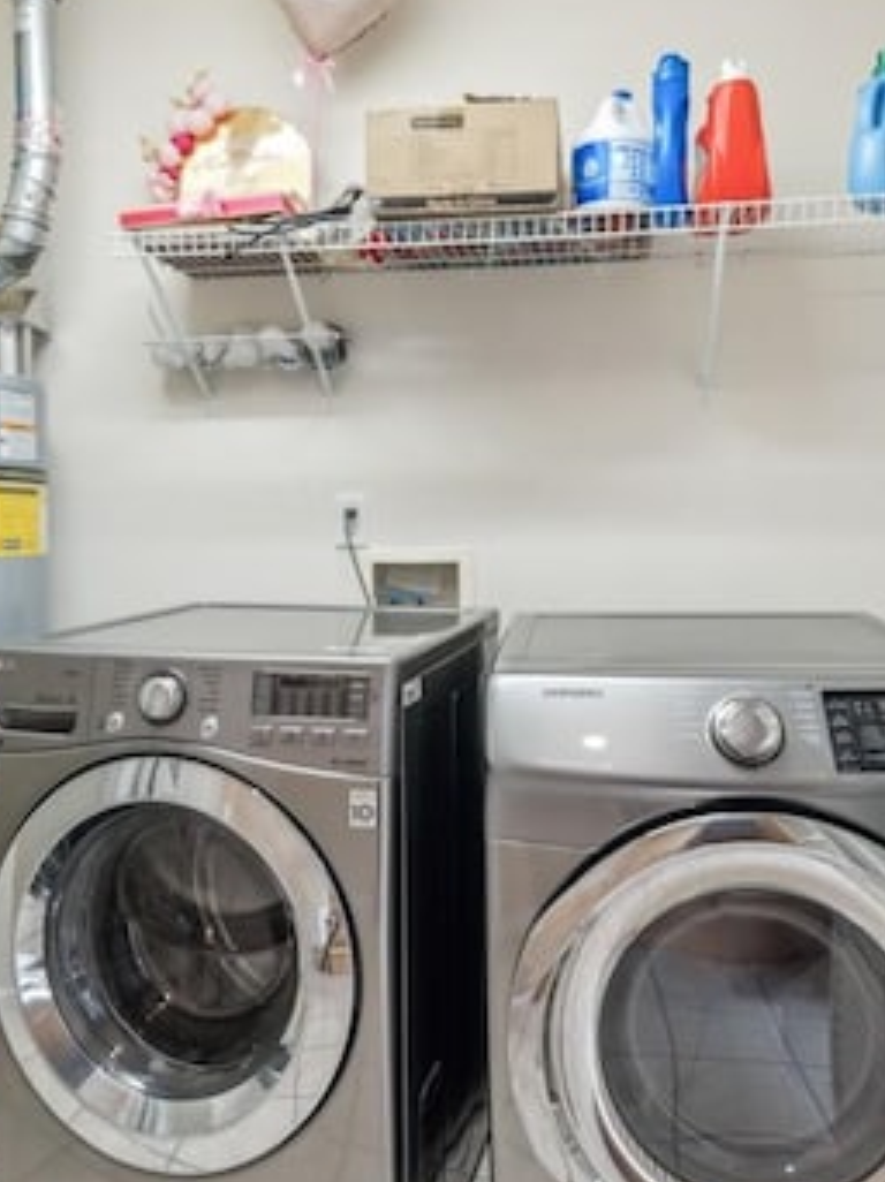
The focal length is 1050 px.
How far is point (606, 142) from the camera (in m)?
1.97
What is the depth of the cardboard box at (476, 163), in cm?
195.3
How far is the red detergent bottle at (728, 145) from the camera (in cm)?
199.1
